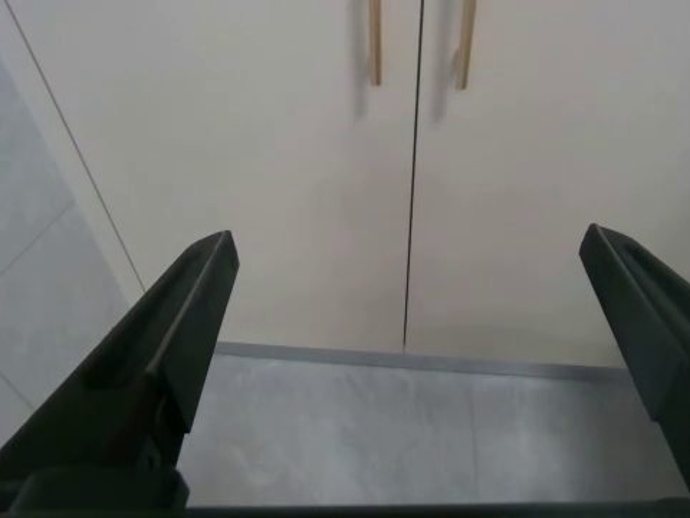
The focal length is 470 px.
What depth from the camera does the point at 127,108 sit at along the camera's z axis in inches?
21.00

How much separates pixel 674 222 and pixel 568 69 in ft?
0.84

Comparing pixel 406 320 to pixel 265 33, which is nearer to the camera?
pixel 265 33

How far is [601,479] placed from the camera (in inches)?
28.06

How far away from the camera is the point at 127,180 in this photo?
60.1 cm

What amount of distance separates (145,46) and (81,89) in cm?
10.1

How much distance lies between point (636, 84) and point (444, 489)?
24.59 inches

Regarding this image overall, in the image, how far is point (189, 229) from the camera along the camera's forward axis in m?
0.65

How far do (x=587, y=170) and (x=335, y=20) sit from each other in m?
0.32

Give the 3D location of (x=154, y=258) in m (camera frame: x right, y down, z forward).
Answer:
(-0.274, -0.001, 0.688)

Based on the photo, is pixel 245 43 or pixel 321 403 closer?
pixel 245 43

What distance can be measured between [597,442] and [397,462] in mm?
346

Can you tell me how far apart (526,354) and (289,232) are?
1.456 ft

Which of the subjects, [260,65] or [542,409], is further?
[542,409]

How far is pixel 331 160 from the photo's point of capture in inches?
21.61

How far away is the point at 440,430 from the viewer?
79.5cm

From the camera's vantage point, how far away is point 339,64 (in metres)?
0.47

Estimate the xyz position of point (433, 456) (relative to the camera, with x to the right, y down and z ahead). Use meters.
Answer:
(0.148, 0.331, 0.763)

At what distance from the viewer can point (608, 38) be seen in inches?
16.54

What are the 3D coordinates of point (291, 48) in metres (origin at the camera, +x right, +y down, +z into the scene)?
(-0.053, -0.210, 0.467)

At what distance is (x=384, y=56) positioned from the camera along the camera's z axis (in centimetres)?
46.1
